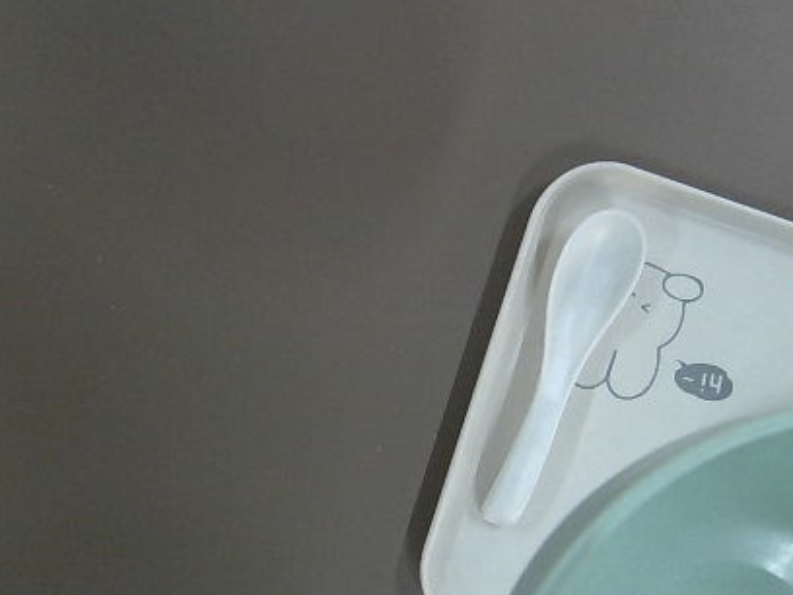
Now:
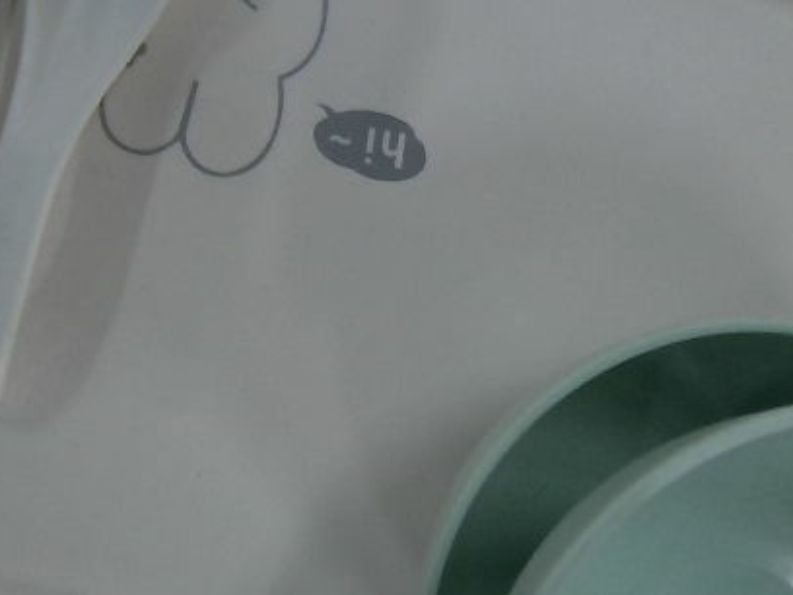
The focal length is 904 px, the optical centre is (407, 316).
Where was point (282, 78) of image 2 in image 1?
[660, 348]
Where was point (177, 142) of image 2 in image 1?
[605, 382]
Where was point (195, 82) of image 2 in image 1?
[615, 351]
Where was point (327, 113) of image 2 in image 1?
[682, 365]
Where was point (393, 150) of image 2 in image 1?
[715, 384]
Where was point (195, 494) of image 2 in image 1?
hidden
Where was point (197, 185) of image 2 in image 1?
[614, 404]
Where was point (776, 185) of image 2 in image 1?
out of view
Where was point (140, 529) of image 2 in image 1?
hidden
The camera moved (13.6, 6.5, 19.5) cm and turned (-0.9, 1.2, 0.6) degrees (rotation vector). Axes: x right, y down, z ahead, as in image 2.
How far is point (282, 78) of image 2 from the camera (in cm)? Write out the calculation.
Match in image 1: (660, 348)
Lens distortion: small
Without the rotation = (660, 348) rotated by (0.9, -1.2, -0.6) degrees = (640, 331)
Disparity in x = 640 − 282 = 358 px
Pixels from centre = 640 − 407 = 233 px
Depth = (focal length × move right − pixels from centre × move ahead) ÷ disparity = (904 × 13.6 − 233 × 19.5) ÷ 358 = (12294.4 − 4543.5) ÷ 358 = 7750.9 ÷ 358 = 21.7 cm
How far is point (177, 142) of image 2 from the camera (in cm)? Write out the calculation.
Match in image 1: (605, 382)
Lens distortion: small
Without the rotation = (605, 382) rotated by (0.9, -1.2, -0.6) degrees = (586, 366)
Disparity in x = 586 − 177 = 409 px
Pixels from centre = 586 − 407 = 179 px
Depth = (focal length × move right − pixels from centre × move ahead) ÷ disparity = (904 × 13.6 − 179 × 19.5) ÷ 409 = (12294.4 − 3490.5) ÷ 409 = 8803.9 ÷ 409 = 21.5 cm
